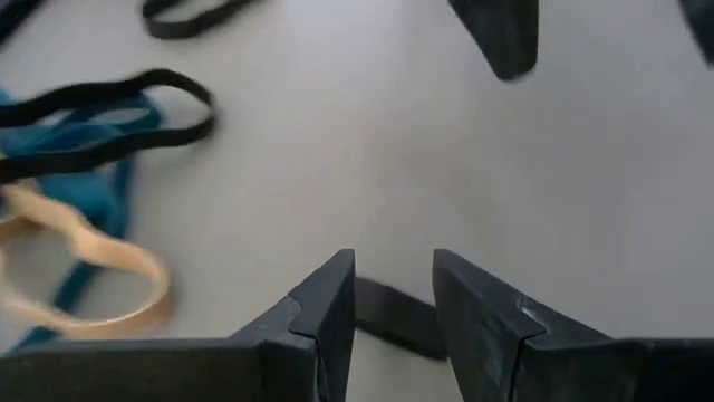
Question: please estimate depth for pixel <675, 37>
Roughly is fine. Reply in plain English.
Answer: Pixel <675, 37> sits 0.28 m from the camera.

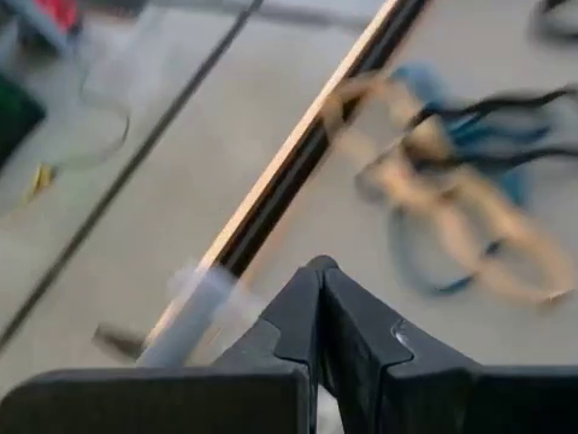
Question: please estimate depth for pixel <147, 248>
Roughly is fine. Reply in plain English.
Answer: Pixel <147, 248> sits 1.50 m from the camera.

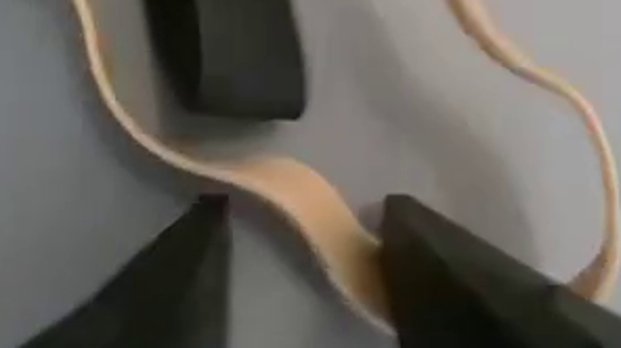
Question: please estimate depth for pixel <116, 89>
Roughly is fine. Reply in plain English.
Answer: Pixel <116, 89> sits 0.11 m from the camera.

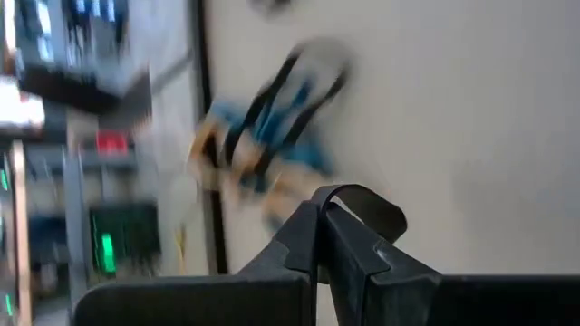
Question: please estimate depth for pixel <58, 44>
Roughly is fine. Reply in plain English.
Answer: Pixel <58, 44> sits 2.56 m from the camera.

